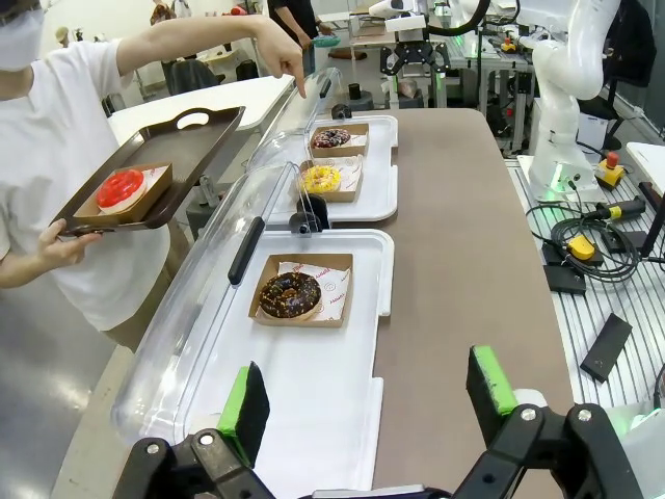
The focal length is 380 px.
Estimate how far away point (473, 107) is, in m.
2.682
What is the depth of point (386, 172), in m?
0.796
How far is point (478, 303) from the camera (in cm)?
52.9
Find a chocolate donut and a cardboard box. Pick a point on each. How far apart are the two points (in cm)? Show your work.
Chocolate donut: pixel (292, 295), depth ~ 55.4 cm
Cardboard box: pixel (334, 260), depth ~ 60.4 cm
Offset across the image ~ 8.1 cm
Depth offset = 60.4 - 55.4 = 5.0 cm
Straight-line distance = sqrt(offset across the image**2 + depth offset**2) = sqrt(8.1**2 + 5.0**2) = 9.5 cm
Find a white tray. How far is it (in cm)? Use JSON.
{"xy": [375, 203], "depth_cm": 72.3}
